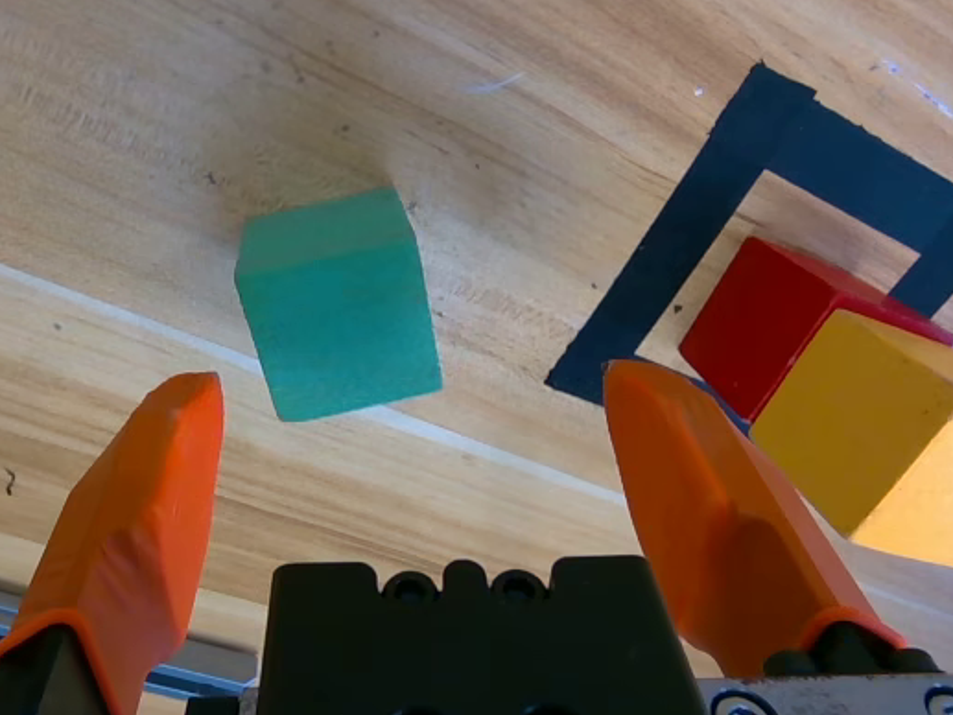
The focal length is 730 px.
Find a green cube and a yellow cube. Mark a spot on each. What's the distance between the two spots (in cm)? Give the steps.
Green cube: pixel (329, 279), depth ≈ 15.7 cm
Yellow cube: pixel (861, 426), depth ≈ 15.6 cm
Difference across the image ≈ 12.0 cm
Depth difference = 15.7 − 15.6 = 0.1 cm
Total distance = √(difference across the image² + depth difference²) = √(12.0² + 0.1²) = 12.0 cm
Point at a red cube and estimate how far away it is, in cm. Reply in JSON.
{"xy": [775, 293], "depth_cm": 19.0}
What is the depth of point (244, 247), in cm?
17.1
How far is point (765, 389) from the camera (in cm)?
18.3
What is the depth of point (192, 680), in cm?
25.2
